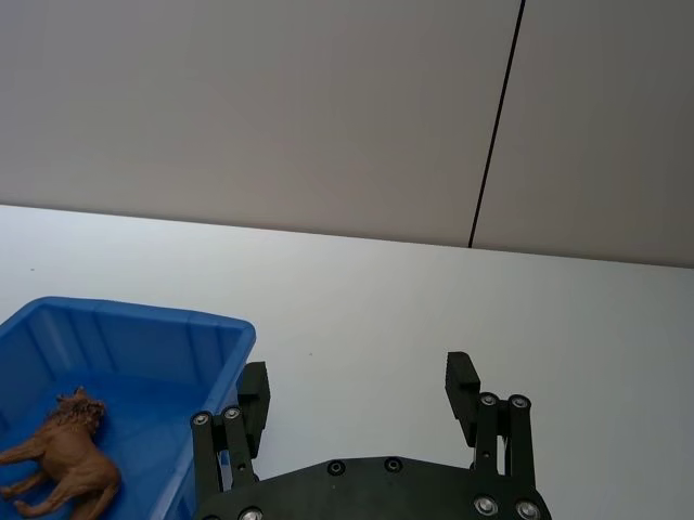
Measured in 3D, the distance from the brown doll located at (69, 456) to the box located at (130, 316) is 9.8 cm.
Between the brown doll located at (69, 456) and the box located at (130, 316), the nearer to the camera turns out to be the brown doll.
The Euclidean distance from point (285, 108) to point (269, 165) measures 7.5 cm.
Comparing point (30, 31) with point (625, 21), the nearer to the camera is point (625, 21).
